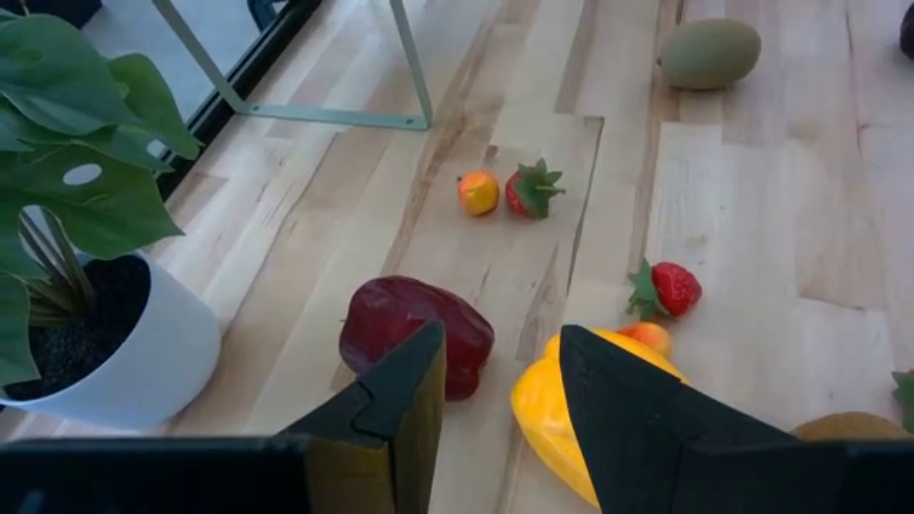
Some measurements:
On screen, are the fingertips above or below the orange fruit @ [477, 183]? below
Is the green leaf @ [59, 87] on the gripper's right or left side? left
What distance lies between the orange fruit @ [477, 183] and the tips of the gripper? 0.229 m
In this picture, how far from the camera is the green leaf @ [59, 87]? 0.171 m
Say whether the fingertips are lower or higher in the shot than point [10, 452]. higher
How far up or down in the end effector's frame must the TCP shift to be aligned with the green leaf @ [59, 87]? up by 0.058 m
